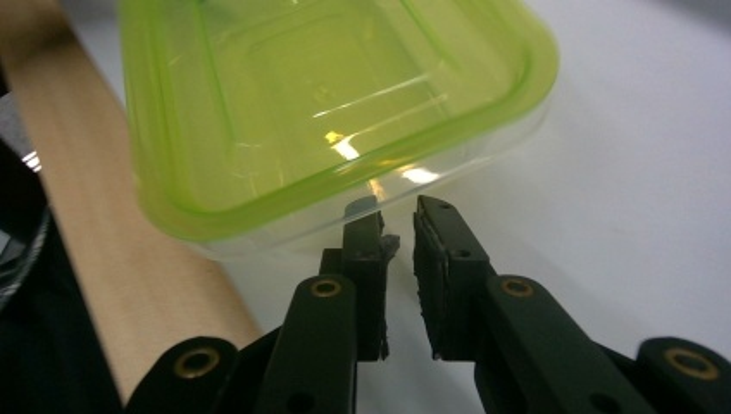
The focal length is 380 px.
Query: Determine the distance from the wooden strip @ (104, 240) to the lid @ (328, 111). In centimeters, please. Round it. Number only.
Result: 11
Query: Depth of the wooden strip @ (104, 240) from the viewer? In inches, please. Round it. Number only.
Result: 6
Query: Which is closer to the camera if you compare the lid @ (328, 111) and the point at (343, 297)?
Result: point at (343, 297)
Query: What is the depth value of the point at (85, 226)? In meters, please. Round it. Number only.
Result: 0.17
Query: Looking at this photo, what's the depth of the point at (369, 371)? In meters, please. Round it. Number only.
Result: 0.12
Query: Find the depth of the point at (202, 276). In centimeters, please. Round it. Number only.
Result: 15
